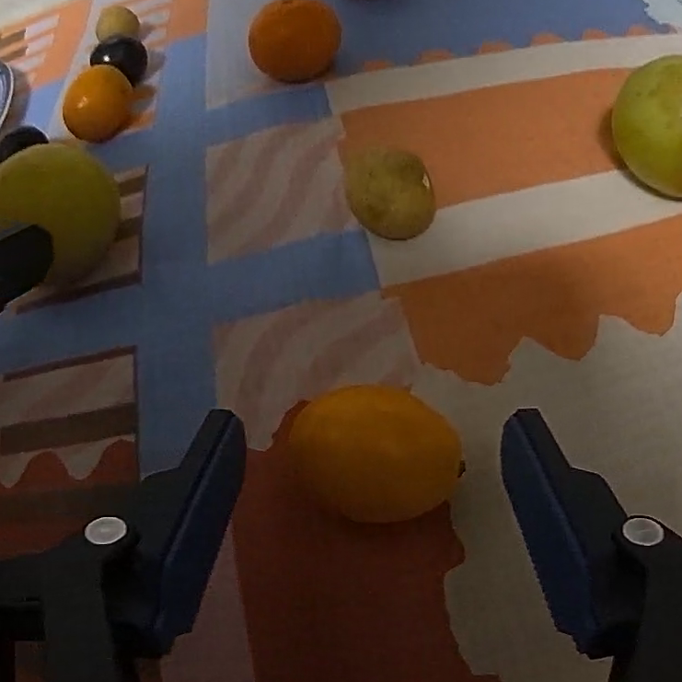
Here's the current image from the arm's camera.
(1) I need the width of the orange located at x=376, y=455. A rough figure will do.
Solution: 4 cm
(2) At what distance from the camera does the orange located at x=376, y=455 appear? A rough figure will do.
Solution: 11 cm
